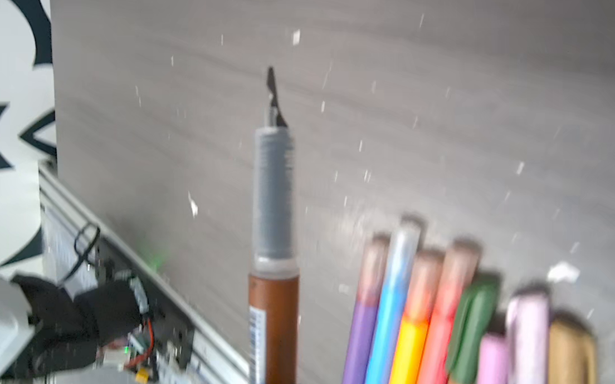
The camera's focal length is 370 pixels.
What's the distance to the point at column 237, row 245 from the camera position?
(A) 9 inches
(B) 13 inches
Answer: B
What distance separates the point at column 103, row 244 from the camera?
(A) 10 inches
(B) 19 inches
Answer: B
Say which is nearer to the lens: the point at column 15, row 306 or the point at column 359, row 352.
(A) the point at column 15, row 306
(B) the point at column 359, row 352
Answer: B
